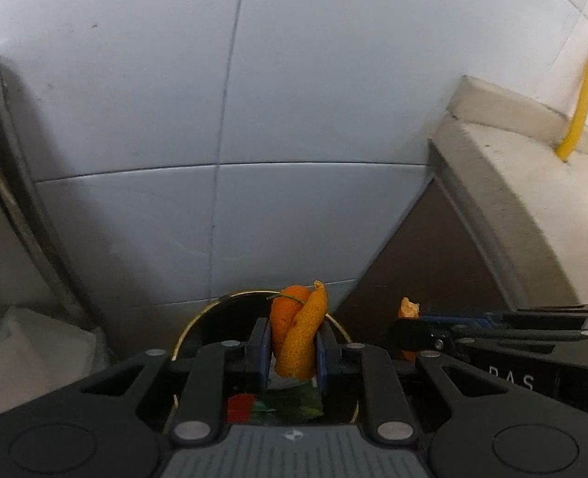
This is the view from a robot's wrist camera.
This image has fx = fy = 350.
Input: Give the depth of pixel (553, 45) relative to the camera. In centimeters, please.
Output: Roughly 23.1 cm
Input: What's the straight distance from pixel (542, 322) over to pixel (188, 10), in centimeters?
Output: Roughly 26.3 cm
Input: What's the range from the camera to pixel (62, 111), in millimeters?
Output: Roughly 181 mm
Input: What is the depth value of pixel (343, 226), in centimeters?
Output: Roughly 39.4 cm
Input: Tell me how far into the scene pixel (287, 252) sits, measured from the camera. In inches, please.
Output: Roughly 16.0 in
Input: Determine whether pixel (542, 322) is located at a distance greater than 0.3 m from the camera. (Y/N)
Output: N
